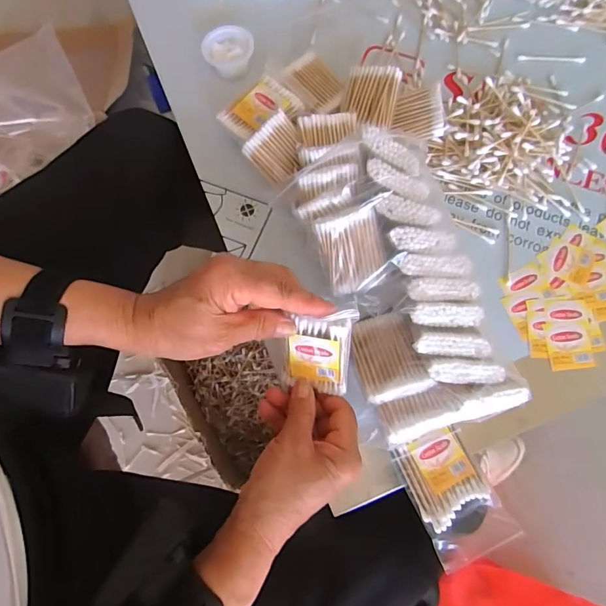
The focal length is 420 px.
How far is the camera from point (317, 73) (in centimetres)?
45.0

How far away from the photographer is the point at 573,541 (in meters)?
0.74

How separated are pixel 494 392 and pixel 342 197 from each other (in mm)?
198

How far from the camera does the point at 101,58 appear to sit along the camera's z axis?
3.543 ft

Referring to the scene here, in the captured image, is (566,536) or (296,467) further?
(566,536)

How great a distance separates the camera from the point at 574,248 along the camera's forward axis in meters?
0.41

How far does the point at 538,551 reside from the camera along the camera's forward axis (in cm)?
74.7

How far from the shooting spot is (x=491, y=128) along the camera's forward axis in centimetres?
41.0

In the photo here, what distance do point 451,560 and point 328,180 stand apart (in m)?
0.33

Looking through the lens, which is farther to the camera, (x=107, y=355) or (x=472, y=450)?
(x=107, y=355)

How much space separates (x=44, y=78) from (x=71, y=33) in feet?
0.92

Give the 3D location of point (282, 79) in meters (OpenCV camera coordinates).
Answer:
(-0.022, -0.233, 0.436)

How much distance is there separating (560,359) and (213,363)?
1.866 feet

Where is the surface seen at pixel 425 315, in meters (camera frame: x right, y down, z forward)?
(0.096, 0.010, 0.327)

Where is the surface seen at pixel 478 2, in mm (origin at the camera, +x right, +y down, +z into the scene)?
(202, -345, 482)

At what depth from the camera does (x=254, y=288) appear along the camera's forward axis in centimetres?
28.0

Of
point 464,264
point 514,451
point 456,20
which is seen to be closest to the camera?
point 464,264

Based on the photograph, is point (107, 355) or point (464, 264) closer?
point (464, 264)

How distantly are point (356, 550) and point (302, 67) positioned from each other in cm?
46.7

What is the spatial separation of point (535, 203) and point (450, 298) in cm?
16.4

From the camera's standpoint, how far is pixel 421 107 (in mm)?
407

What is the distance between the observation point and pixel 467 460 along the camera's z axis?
1.144 feet

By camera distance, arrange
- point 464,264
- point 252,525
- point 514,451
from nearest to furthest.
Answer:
point 252,525 < point 464,264 < point 514,451
